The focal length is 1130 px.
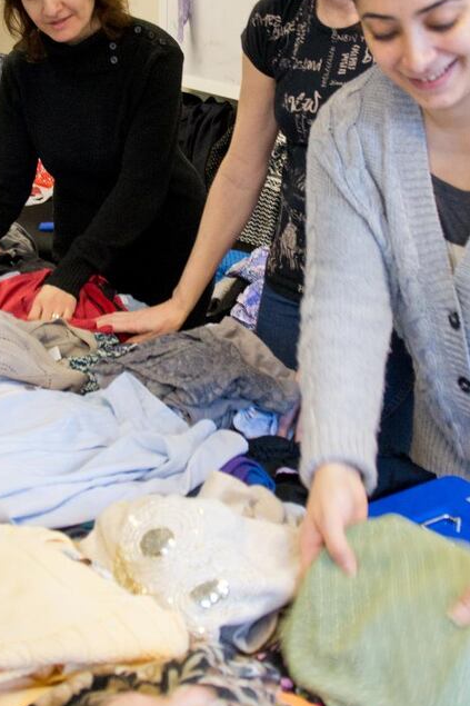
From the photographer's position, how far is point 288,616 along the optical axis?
1.18 m

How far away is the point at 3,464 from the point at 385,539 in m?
0.51

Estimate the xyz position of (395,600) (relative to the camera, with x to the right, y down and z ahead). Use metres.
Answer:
(0.15, 0.23, 1.09)

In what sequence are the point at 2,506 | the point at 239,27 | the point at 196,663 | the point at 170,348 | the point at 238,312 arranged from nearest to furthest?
the point at 196,663, the point at 2,506, the point at 170,348, the point at 238,312, the point at 239,27

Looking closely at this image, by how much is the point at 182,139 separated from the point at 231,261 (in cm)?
62

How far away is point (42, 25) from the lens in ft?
7.26

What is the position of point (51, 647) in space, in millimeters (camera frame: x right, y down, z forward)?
(-160, 255, 1016)

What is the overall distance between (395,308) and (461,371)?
0.12 metres

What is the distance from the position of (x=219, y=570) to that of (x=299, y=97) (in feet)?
3.31

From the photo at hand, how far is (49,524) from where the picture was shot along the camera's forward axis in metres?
1.37

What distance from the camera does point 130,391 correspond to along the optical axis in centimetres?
165

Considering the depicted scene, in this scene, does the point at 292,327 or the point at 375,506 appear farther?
the point at 292,327

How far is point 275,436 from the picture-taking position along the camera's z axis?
168 centimetres

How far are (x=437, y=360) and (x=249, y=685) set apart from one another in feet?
1.92

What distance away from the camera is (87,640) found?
103 cm

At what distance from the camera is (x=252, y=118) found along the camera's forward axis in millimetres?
2065

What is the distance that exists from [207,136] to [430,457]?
2.64m

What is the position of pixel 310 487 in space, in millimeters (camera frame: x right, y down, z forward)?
(84, 148, 1277)

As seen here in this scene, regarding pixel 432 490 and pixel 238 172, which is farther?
pixel 238 172

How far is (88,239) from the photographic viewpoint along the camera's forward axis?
2210mm

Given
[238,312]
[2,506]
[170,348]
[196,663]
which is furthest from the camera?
[238,312]

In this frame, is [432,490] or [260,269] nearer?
[432,490]

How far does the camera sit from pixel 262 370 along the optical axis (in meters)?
1.74
